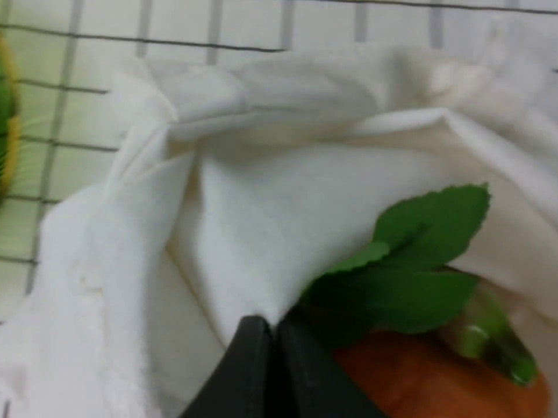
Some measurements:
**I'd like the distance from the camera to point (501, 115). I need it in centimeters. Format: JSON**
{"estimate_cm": 32.1}

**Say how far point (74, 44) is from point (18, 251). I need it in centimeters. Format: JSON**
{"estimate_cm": 13.3}

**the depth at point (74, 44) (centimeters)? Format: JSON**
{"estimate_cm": 32.5}

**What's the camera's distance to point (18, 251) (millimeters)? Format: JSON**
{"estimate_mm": 301}

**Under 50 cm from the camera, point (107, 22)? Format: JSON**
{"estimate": true}

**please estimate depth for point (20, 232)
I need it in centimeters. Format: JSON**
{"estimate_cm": 30.3}

